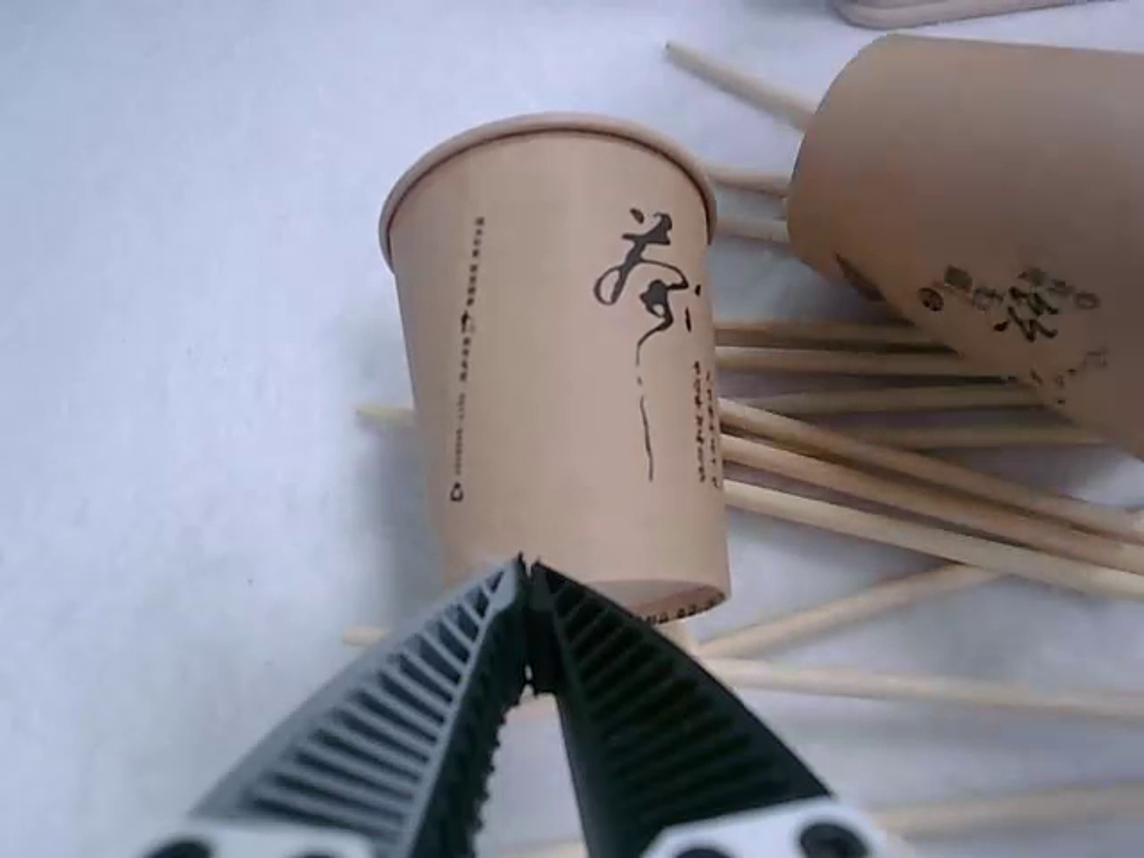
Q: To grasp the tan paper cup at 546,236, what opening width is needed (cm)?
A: 5.0
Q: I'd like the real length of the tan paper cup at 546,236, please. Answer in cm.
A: 7.4
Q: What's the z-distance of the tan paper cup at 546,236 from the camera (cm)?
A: 13.0
